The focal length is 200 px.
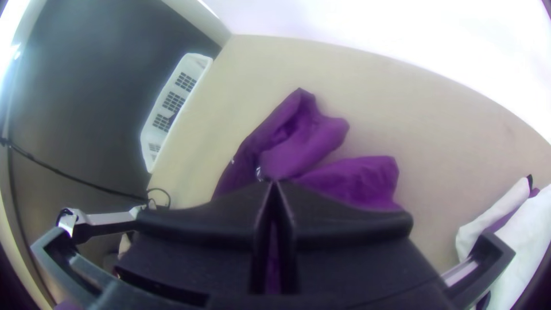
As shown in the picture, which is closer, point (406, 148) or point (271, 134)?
point (406, 148)

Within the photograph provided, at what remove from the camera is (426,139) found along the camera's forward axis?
25.3 centimetres

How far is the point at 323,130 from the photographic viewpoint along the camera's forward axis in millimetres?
316

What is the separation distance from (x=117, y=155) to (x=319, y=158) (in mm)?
1410

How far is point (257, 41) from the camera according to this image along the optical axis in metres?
0.598

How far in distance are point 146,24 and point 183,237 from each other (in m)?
1.610

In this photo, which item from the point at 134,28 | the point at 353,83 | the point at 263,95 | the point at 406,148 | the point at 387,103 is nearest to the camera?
the point at 406,148

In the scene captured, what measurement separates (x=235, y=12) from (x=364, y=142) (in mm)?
792

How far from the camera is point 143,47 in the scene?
1098 mm

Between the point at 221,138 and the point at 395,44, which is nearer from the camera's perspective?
the point at 395,44

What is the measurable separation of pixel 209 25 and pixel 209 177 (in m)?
1.111

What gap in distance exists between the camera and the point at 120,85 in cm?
102.5

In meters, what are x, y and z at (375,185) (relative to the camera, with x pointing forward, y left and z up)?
(0.216, -0.122, -0.066)

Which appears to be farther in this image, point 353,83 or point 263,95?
point 263,95

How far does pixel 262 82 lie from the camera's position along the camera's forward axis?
1.669ft

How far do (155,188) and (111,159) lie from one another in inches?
30.18

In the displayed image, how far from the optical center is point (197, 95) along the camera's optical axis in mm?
689

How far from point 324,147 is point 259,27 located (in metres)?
0.692

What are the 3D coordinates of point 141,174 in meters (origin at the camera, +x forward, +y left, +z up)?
(1.197, 1.003, -0.323)

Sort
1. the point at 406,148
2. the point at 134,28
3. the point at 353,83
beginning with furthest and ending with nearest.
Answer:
the point at 134,28 → the point at 353,83 → the point at 406,148

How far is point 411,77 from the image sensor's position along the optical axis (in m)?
0.297

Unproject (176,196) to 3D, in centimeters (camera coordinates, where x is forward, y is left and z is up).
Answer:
(55.8, 32.3, -21.2)

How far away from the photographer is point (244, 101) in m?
0.519
